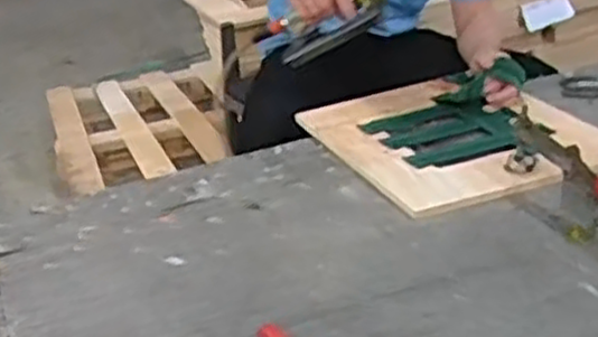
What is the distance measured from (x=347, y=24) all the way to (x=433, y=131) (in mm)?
242

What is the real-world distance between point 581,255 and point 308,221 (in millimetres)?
367

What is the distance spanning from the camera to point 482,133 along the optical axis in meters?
1.407

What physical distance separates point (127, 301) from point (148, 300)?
1.12 inches

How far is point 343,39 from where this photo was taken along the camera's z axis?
1361mm

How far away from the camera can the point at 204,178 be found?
1.328 metres

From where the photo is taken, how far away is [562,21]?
250.4cm

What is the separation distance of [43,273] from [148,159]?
129.7 centimetres

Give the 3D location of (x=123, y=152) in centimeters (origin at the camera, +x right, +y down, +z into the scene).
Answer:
(-53.2, -4.7, 247.5)

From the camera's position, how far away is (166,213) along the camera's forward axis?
1219mm

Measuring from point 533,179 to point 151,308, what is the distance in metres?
0.584

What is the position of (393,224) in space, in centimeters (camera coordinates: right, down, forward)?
(13.1, 7.8, 114.5)

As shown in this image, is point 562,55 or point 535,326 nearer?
point 535,326

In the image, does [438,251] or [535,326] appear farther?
[438,251]

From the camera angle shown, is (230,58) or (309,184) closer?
(309,184)

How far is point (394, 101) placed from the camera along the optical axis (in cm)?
154.8

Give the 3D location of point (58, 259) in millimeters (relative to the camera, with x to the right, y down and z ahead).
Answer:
(-335, 126, 1127)

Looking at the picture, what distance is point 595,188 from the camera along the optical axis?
3.537 feet

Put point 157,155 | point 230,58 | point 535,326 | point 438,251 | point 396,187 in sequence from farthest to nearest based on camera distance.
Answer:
point 157,155 → point 230,58 → point 396,187 → point 438,251 → point 535,326

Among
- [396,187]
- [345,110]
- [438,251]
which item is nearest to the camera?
[438,251]

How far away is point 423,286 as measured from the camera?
39.93 inches

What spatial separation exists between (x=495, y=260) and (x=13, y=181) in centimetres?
184.3

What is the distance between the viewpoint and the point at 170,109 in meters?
2.715
